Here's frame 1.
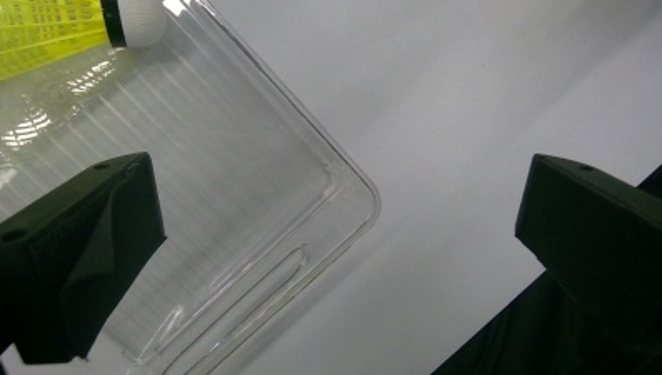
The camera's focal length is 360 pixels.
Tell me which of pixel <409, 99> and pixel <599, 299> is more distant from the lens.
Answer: Pixel <409, 99>
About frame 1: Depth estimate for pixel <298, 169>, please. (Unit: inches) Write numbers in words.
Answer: Eight inches
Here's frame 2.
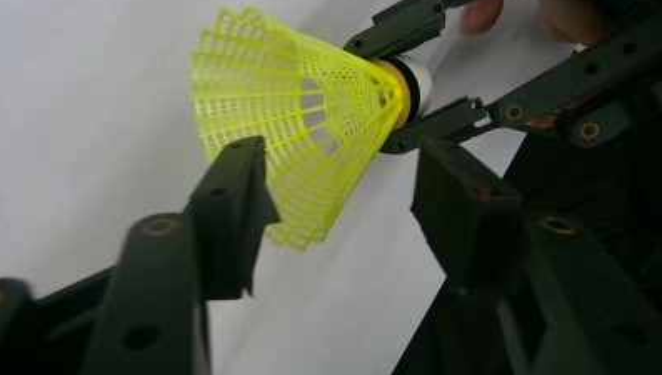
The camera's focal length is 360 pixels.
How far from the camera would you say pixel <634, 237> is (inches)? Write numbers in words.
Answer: Eleven inches
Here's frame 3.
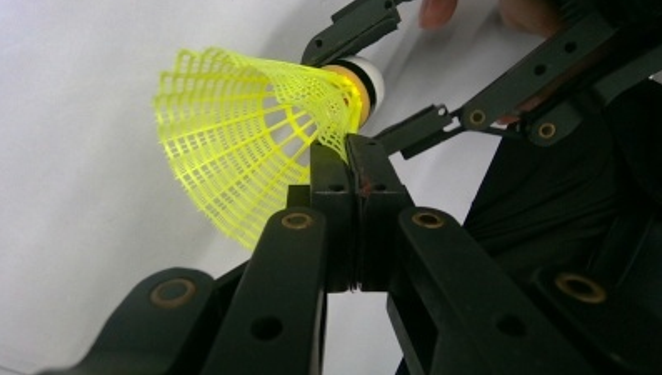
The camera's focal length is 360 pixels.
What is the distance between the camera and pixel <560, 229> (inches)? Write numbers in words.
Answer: Twelve inches
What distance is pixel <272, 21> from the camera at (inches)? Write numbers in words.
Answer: Seven inches
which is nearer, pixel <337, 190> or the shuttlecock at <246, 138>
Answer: Pixel <337, 190>
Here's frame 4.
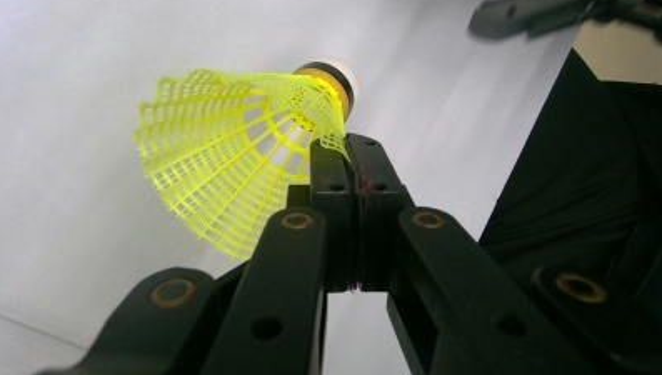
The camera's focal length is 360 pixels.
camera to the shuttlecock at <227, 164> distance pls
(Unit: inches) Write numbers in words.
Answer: Six inches
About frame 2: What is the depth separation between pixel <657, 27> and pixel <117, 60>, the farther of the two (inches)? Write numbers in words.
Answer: Two inches
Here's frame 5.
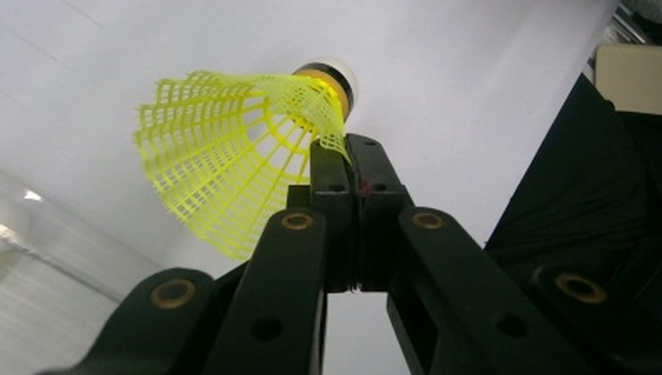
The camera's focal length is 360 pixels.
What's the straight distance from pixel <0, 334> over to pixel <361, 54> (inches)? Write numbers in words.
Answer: Ten inches
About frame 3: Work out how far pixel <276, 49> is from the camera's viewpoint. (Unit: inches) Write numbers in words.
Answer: Seven inches
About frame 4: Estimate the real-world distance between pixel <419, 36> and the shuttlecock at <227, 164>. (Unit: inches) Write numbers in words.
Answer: Five inches
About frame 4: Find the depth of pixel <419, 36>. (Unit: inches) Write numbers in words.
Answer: Eight inches
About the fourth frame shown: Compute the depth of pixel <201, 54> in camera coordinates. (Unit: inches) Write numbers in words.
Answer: Seven inches
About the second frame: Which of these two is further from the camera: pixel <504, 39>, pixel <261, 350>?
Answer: Pixel <504, 39>
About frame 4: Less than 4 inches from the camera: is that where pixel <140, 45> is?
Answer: No
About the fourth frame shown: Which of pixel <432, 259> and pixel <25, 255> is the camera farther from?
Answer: Pixel <25, 255>
